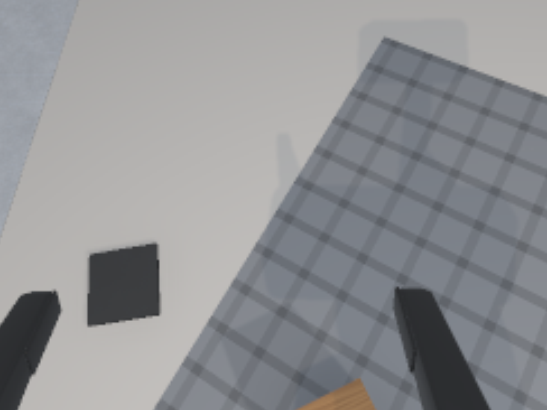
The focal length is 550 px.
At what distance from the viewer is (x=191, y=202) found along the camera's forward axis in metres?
0.428

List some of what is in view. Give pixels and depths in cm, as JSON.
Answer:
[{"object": "tile", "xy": [124, 285], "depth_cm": 40.6}]

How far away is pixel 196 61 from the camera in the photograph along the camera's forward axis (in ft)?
1.570

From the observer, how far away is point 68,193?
444 millimetres

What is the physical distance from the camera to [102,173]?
44.7 centimetres

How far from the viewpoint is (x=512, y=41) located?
0.449 m

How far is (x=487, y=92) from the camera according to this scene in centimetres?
43.4

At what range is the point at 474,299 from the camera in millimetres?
380
